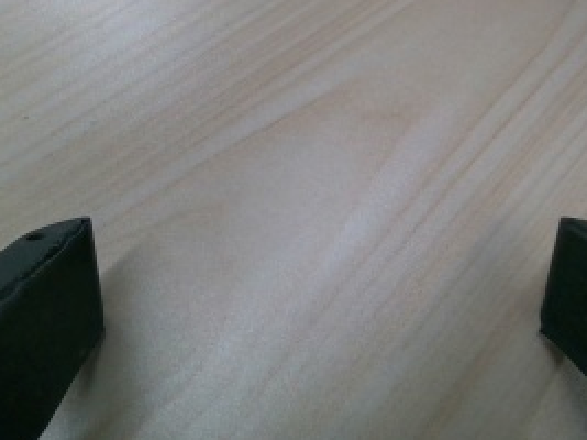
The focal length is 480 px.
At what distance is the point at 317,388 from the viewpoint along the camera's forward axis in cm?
9.6

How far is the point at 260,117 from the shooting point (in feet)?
0.408

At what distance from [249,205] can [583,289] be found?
6.8 centimetres

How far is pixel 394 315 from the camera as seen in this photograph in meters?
0.104

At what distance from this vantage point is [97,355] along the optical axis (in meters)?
0.097

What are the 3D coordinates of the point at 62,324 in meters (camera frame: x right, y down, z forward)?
(-0.036, 0.016, 0.074)

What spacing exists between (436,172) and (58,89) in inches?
4.02

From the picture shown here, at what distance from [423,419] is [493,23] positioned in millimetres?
113

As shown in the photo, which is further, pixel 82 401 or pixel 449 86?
pixel 449 86

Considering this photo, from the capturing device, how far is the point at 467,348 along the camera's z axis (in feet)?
0.332

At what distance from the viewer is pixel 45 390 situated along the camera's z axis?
69mm

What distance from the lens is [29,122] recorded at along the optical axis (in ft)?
0.397

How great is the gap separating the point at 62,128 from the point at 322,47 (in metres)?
0.074

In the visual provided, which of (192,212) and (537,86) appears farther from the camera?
(537,86)

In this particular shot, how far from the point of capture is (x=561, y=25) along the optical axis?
0.143 metres

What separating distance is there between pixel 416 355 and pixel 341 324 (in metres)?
0.016

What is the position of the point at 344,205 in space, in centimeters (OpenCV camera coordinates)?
(1.2, -0.3, 11.4)

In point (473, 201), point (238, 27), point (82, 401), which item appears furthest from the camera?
point (238, 27)

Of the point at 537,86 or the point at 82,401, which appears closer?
the point at 82,401

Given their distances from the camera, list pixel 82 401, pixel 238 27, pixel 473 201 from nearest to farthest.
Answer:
1. pixel 82 401
2. pixel 473 201
3. pixel 238 27

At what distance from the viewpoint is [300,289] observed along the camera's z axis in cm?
10.5

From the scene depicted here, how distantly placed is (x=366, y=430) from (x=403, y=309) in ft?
0.084

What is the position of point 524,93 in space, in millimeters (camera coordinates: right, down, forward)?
(63, -34, 131)
